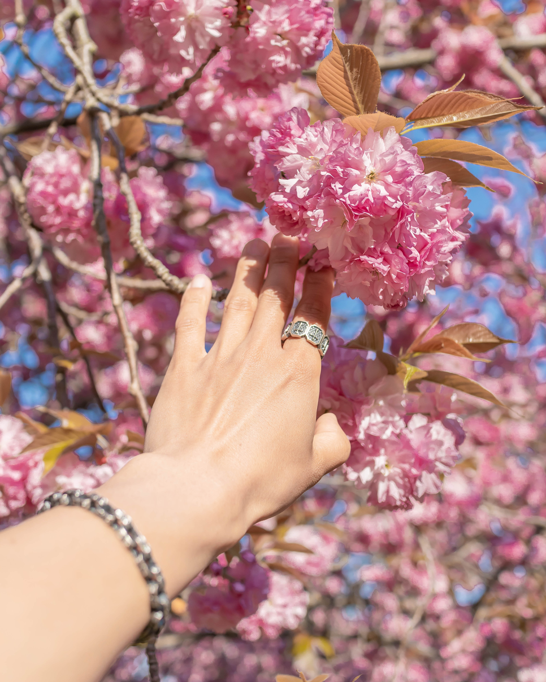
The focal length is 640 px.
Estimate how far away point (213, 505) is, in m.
0.258
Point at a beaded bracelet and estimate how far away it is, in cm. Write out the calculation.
Pixel: (133, 547)
Opposite edges: (79, 490), (167, 615)
Span in the image = √((167 - 79)² + (615 - 490)²) = 153 px
Actual span ≈ 5.5 cm
Distance = focal length × actual span / span in the image = 640 × 5.5 / 153 = 23.0 cm
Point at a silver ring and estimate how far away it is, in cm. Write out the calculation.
Pixel: (307, 335)
Opposite edges: (286, 325), (329, 344)
Span in the image = √((329 - 286)² + (344 - 325)²) = 47 px
Actual span ≈ 2.4 cm
Distance = focal length × actual span / span in the image = 640 × 2.4 / 47 = 32.7 cm
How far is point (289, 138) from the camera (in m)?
0.308
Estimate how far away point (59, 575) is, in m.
0.214
